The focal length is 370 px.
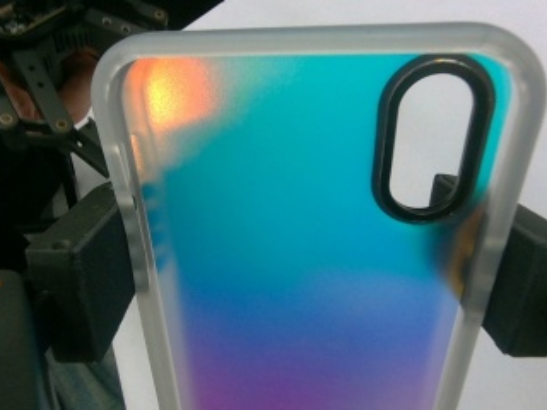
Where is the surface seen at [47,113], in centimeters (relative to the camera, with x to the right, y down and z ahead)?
(-10.4, -4.2, 16.6)

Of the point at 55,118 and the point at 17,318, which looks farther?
the point at 55,118

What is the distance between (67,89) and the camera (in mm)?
224

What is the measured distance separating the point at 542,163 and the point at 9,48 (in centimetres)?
29.7

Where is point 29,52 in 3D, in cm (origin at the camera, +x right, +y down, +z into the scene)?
(-11.7, -7.3, 17.3)

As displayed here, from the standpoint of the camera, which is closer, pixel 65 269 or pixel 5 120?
pixel 65 269

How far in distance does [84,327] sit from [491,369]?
193 millimetres

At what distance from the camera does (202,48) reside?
6.5cm

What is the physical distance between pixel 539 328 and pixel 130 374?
0.254 m

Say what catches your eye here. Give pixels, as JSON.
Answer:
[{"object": "phone case", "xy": [310, 231]}]

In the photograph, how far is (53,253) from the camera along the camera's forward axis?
0.062 m

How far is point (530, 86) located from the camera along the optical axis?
0.208ft

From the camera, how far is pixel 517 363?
0.182 m

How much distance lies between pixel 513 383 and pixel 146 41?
21.2cm

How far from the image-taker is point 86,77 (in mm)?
226

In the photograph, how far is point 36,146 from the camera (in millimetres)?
169

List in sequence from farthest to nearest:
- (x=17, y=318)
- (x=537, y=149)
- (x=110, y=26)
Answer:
(x=537, y=149)
(x=110, y=26)
(x=17, y=318)

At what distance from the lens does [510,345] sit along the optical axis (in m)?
0.076
